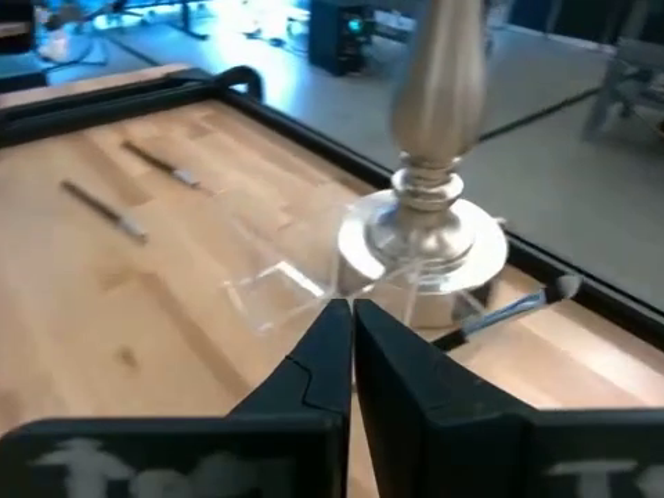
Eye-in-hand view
<question>I want to know how far pixel (332, 62) is from the camera. (Unit: metres) Round it.</question>
<answer>3.3</answer>
<question>Estimate how far pixel (336, 21) lies from pixel (530, 122) in the physical scene. (Unit: metres) Round it.</question>
<answer>1.5</answer>
<question>Is pixel (336, 21) less than 6.7 meters out from the lens? (yes/no)</question>
<answer>yes</answer>
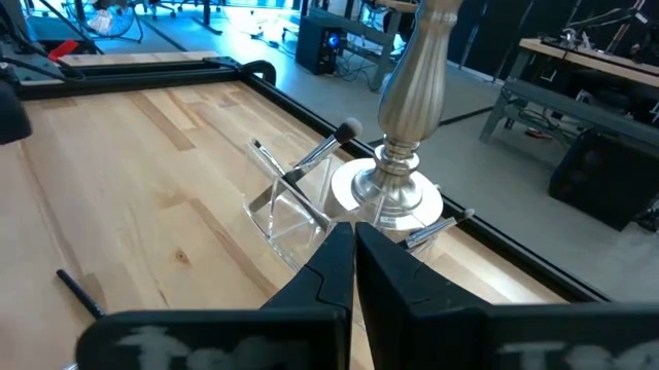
<question>I want to know how far pixel (48, 209) is from the camera. (Unit: metres) Round it.</question>
<answer>0.3</answer>
<question>Estimate how far pixel (463, 87) lies from pixel (48, 209) in the physical scene. (Unit: metres) Round it.</question>
<answer>4.3</answer>
<question>Is pixel (477, 285) less than 0.6 meters out from the lens? (yes/no)</question>
<answer>yes</answer>
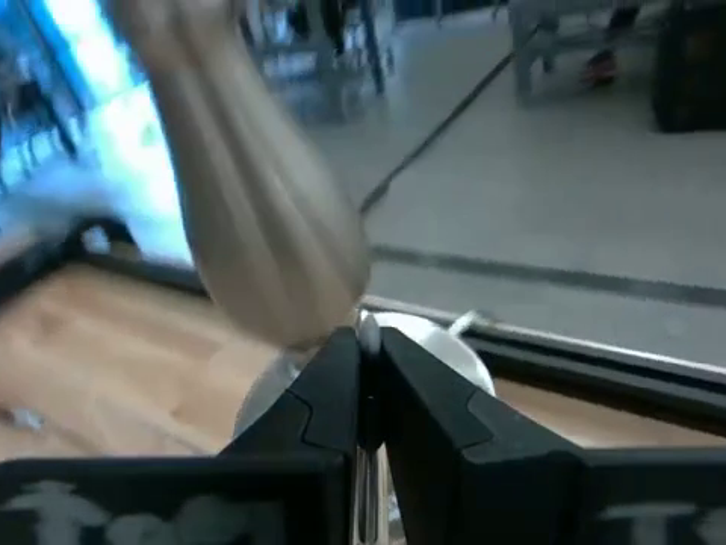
<question>I want to know how far pixel (139, 186) is from the camera. (Unit: metres) Round it.</question>
<answer>3.0</answer>
<question>Estimate how far pixel (483, 155) lies from pixel (319, 56) in the physical scene. (Unit: metres) Round it.</question>
<answer>1.3</answer>
<question>Is pixel (62, 329) less than 0.24 meters out from the lens? (yes/no)</question>
<answer>no</answer>
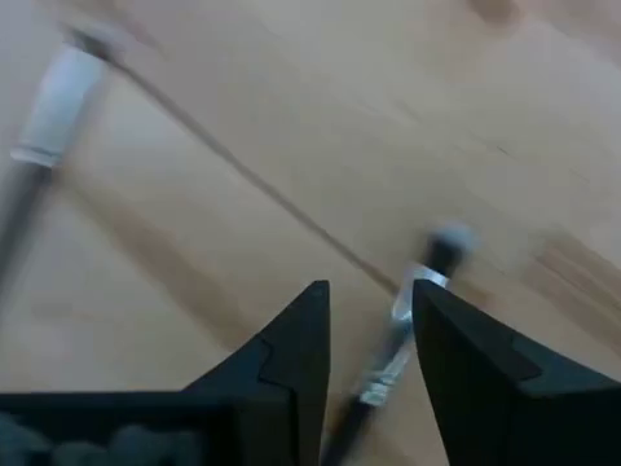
<question>Is pixel (18, 184) less than 0.3 meters out from the lens? (yes/no)</question>
<answer>yes</answer>
